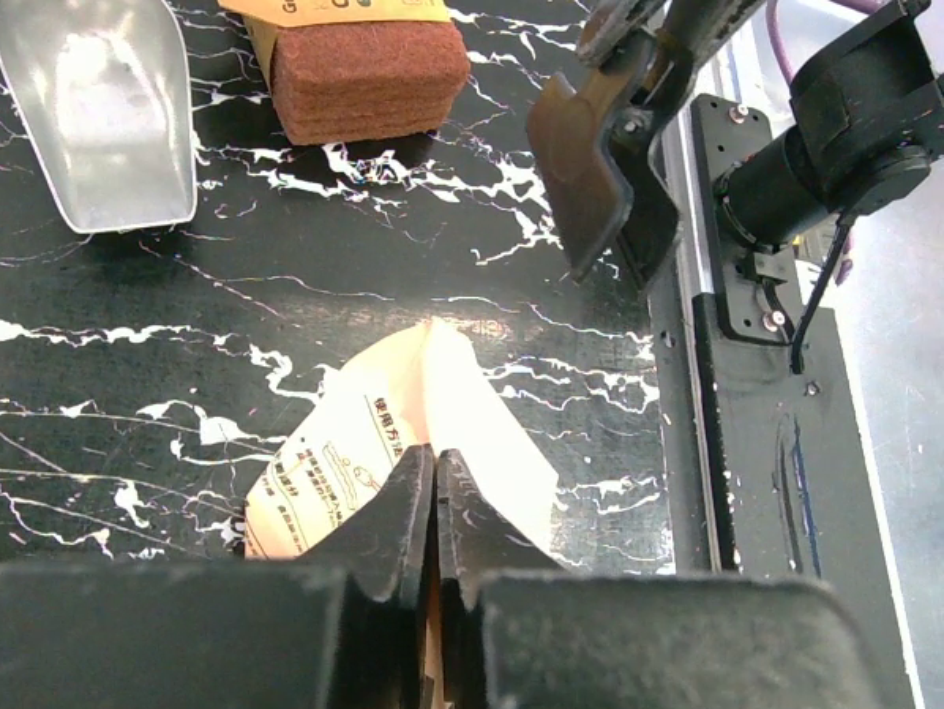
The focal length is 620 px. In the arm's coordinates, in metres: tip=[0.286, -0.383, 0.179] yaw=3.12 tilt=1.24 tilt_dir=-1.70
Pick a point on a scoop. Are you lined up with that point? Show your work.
Scoop: at (97, 75)
Where the gripper would land, going straight down: (433, 464)
Gap right in the picture ≈ -0.143 m
Gap up in the picture ≈ 0.226 m
Picture right, in the arm's axes = (cos(yaw), sin(yaw)) = (cos(3.12), sin(3.12)) = (-1.000, 0.022)
Picture up, in the arm's axes = (-sin(yaw), cos(yaw)) = (-0.022, -1.000)
Move = gap right · picture right + gap up · picture up = -0.143 · (-1.000, 0.022) + 0.226 · (-0.022, -1.000) = (0.138, -0.229) m
New position = tip + move = (0.286, -0.383) + (0.138, -0.229) = (0.424, -0.612) m
Length of the move = √(0.138² + (-0.229)²) = 0.267 m
Lined up (within 0.02 m)? 0.267 ≥ 0.02, so no
